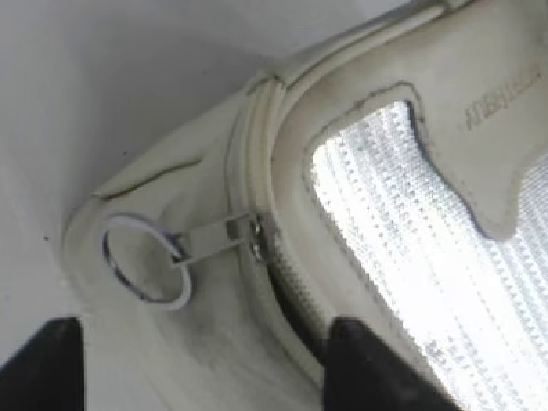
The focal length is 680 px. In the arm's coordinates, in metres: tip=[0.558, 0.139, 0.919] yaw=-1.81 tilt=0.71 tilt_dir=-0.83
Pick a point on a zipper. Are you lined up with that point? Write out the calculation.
Zipper: at (280, 271)
Going straight down, the gripper lands at: (20, 350)
Gap right in the image ≈ 0.027 m
Gap up in the image ≈ 0.022 m
Image right, in the arm's axes = (cos(yaw), sin(yaw)) = (cos(-1.81), sin(-1.81)) = (-0.237, -0.972)
Image up, in the arm's axes = (-sin(yaw), cos(yaw)) = (0.972, -0.237)
Move = gap right * image right + gap up * image up = 0.027 * (-0.237, -0.972) + 0.022 * (0.972, -0.237) = (0.015, -0.031) m
Target = tip + move = (0.558, 0.139) + (0.015, -0.031) = (0.573, 0.108) m
Distance to move = sqrt(0.015^2 + (-0.031)^2) = 0.034 m
Lined up (within 0.02 m)? 0.034 >= 0.02, so no
